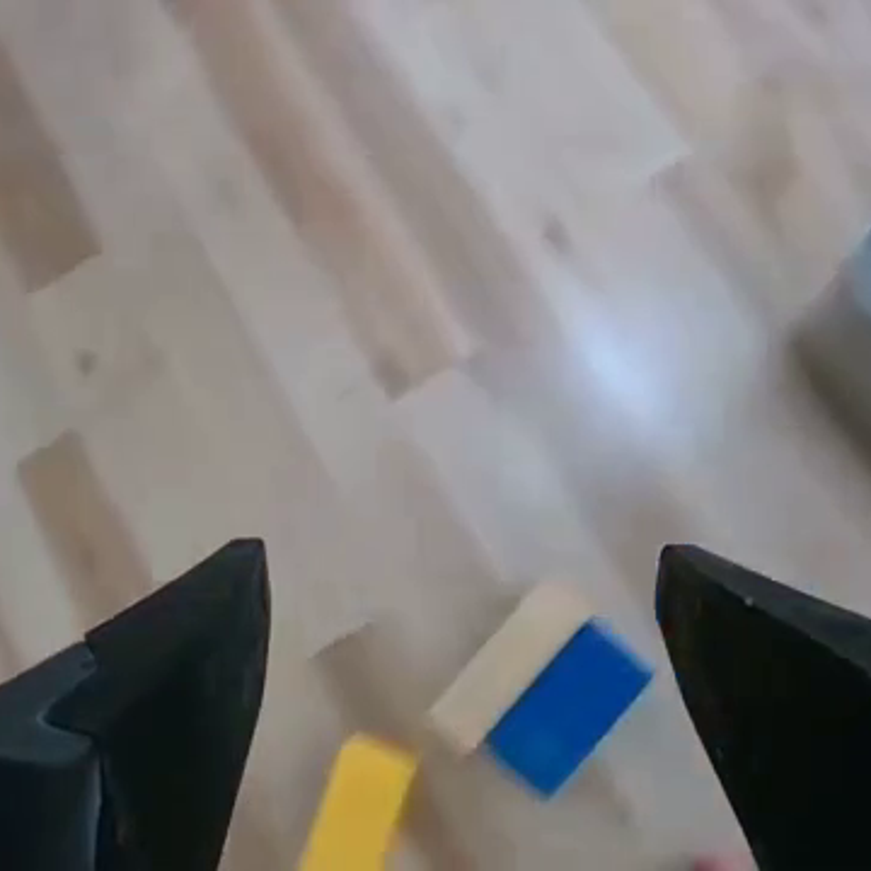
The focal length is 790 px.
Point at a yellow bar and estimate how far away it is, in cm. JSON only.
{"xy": [364, 799], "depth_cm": 30.4}
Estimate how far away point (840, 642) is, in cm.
7.4
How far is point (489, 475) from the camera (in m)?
0.345
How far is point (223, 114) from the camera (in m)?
0.399
